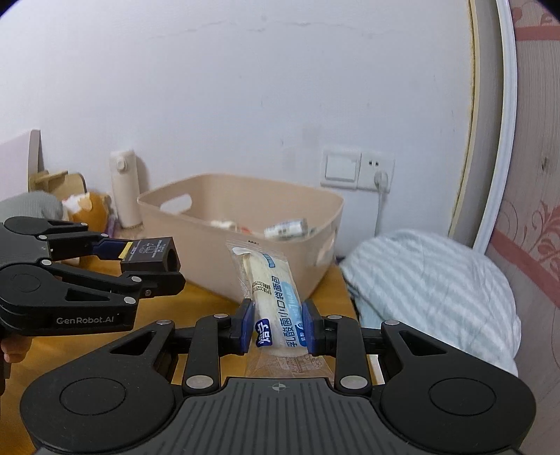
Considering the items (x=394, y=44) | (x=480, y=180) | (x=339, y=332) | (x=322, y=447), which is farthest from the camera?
(x=480, y=180)

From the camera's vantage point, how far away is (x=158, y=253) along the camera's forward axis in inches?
7.29

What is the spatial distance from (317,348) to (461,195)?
0.696 metres

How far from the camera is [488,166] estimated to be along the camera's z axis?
20.11 inches

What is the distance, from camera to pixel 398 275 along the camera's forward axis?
1.290 feet

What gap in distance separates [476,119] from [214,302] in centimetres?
72.3

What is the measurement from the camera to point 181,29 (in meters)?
0.390

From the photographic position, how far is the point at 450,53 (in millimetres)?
397

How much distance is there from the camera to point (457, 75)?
0.424m

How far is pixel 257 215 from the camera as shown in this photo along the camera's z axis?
50.0 cm

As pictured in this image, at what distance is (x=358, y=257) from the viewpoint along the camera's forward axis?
476mm

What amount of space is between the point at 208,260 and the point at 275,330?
0.695 ft

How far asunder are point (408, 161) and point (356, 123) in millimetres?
159

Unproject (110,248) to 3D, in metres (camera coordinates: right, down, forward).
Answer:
(-0.144, 0.003, 0.193)

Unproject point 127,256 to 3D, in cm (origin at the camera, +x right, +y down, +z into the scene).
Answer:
(-11.8, 0.9, 18.1)

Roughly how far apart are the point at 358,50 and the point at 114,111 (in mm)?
566

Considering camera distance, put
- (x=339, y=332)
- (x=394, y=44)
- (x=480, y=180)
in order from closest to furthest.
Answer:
(x=339, y=332) < (x=394, y=44) < (x=480, y=180)

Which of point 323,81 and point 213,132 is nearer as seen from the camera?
point 323,81

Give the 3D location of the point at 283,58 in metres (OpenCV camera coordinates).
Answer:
(0.013, -0.385, 0.438)

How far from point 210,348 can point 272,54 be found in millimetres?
556

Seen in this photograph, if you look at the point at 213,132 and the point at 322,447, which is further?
the point at 213,132

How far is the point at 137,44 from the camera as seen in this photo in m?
0.394

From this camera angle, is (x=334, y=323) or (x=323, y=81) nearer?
(x=334, y=323)
